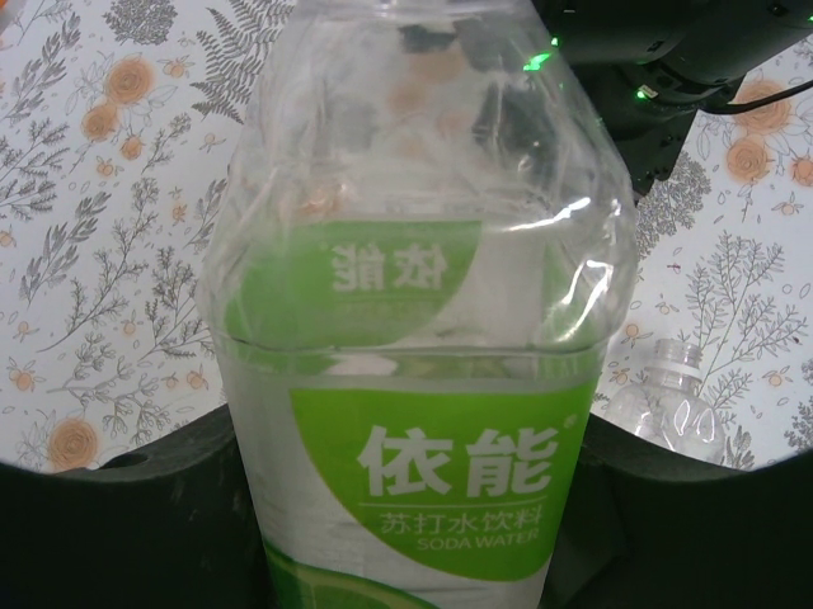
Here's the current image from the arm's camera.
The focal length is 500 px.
Q1. Let's figure out how wide the green label at (455, 478) is. Give it in mm.
A1. about 37 mm

Q2. depth check: the bottle at (662, 409) vs the green label at (455, 478), which is farther
A2. the bottle

